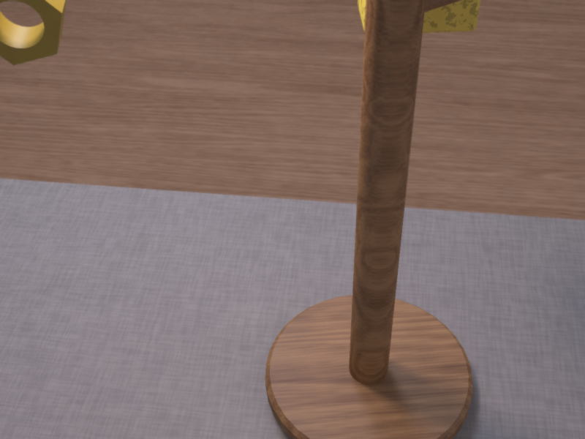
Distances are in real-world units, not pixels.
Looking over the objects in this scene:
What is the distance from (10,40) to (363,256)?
20.4cm

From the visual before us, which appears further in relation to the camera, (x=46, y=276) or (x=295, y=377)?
(x=46, y=276)

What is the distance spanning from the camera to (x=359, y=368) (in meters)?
0.48

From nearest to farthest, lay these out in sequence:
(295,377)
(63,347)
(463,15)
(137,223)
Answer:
(463,15) < (295,377) < (63,347) < (137,223)

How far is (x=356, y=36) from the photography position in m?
2.39

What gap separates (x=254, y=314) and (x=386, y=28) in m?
0.28

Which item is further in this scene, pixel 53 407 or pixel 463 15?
pixel 53 407

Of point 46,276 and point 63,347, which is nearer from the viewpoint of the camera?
point 63,347

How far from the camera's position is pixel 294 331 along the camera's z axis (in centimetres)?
52.3

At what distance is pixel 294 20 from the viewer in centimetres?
246.8

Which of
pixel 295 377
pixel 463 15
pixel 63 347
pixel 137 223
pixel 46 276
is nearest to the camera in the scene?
pixel 463 15

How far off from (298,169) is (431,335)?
4.673ft

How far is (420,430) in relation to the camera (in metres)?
0.47

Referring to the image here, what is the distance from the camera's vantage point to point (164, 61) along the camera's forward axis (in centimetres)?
230.8

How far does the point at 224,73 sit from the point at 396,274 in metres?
1.89

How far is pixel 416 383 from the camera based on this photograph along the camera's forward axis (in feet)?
1.61

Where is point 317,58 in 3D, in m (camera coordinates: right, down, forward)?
(0.074, -0.470, 2.303)

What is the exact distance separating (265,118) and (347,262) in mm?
1532

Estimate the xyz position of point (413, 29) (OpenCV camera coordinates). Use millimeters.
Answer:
(50, -79, 327)

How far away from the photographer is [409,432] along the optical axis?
46.6 cm

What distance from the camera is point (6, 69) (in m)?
2.29

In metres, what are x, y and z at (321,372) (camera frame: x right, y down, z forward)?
(0.018, 0.096, 0.499)

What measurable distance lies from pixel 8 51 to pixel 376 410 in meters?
0.29
